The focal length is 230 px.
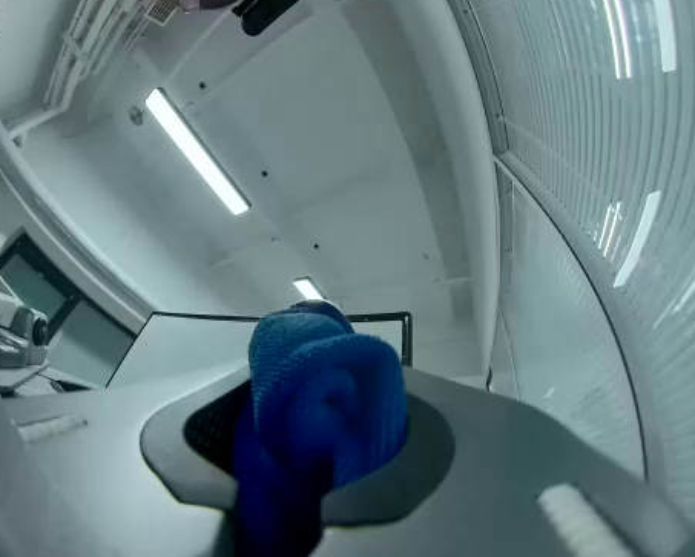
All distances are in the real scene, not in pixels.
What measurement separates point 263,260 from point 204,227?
85.1 centimetres

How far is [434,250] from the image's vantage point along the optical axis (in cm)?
251.6

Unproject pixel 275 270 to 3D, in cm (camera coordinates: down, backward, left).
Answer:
(-8.6, -294.9, 94.1)

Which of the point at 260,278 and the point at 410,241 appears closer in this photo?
the point at 410,241

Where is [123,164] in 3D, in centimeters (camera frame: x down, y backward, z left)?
(-113.3, -156.4, 236.4)

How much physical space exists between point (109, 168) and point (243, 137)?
1.549 meters

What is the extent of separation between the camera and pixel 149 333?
2.748 feet

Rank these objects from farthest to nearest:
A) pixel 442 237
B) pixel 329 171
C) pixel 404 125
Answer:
1. pixel 442 237
2. pixel 329 171
3. pixel 404 125

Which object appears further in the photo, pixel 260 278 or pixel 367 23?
pixel 260 278

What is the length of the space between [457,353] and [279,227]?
2797 mm

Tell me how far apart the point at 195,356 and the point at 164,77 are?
2277 mm

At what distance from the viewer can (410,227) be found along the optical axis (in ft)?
7.578

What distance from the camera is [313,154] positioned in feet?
5.877

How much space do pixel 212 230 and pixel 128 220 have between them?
99.9 centimetres

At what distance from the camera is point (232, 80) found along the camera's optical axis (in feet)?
4.194

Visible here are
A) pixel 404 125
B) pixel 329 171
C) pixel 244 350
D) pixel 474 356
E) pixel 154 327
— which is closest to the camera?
pixel 244 350

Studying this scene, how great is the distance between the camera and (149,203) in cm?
191.7

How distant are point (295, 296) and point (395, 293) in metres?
1.412

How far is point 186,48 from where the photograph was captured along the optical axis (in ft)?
3.261

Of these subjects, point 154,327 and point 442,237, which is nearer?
point 154,327

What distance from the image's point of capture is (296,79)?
4.273 feet

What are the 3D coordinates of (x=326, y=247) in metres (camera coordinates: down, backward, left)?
(-0.351, -2.652, 0.244)

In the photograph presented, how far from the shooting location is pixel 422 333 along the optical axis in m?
3.515
